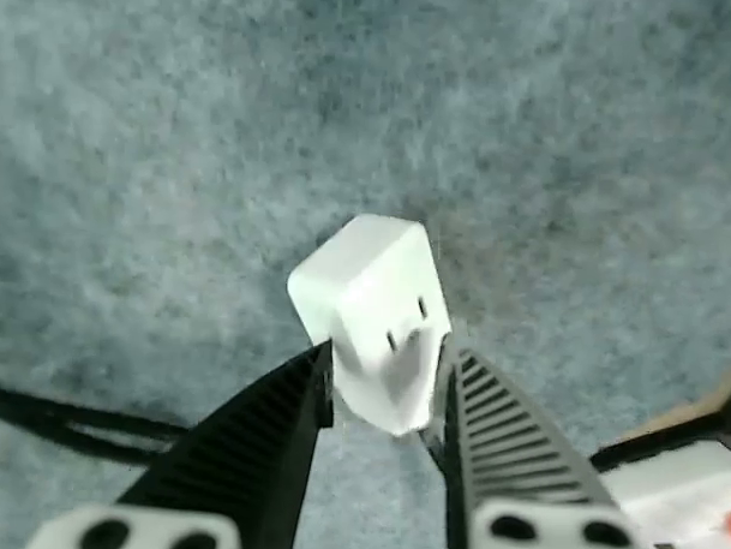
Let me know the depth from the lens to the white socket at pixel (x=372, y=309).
0.118 meters
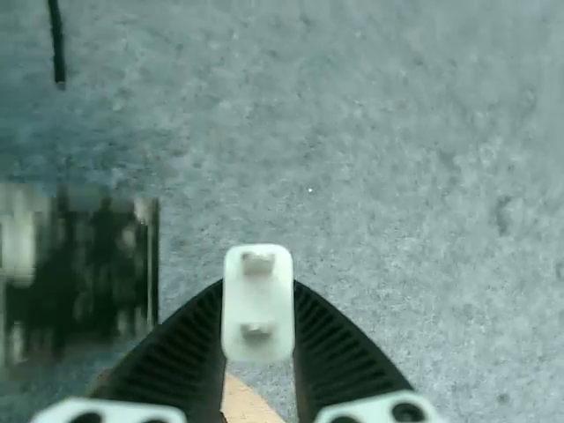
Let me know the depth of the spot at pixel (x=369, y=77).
0.214 meters
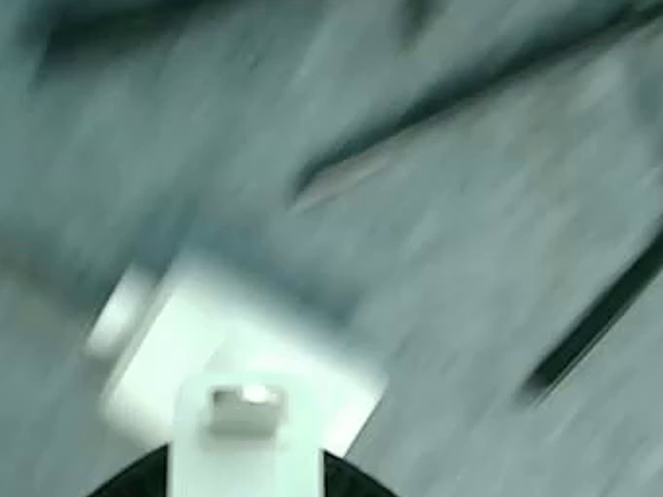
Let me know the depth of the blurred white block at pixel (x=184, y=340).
0.167 meters
